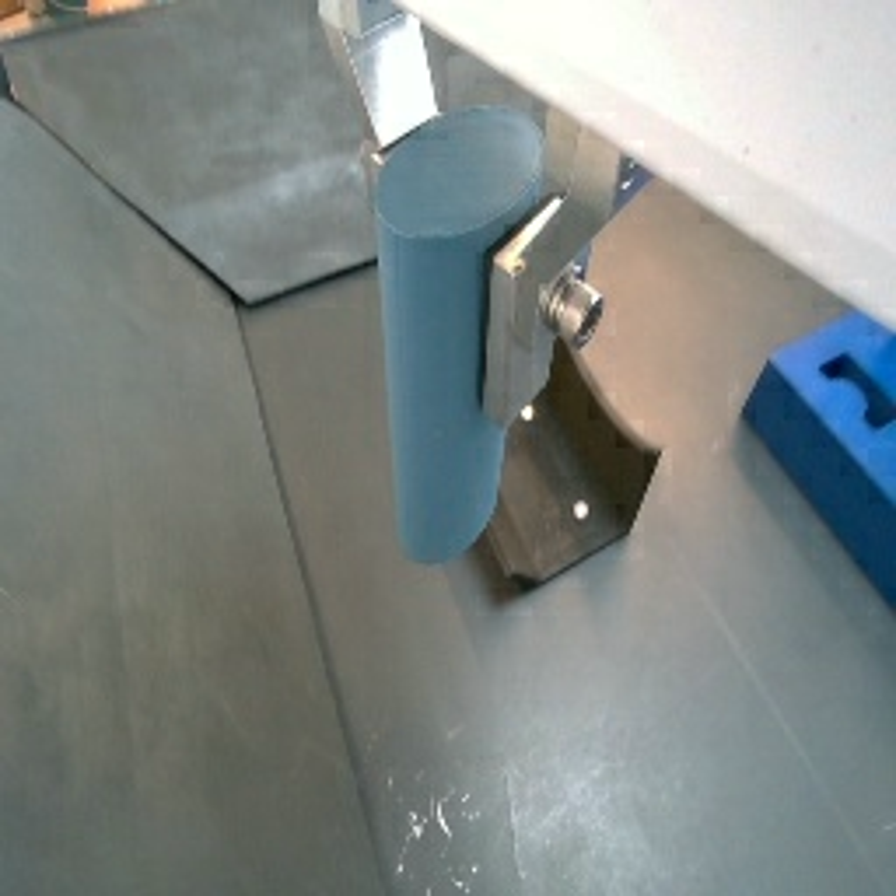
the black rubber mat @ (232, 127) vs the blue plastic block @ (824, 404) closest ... The blue plastic block.
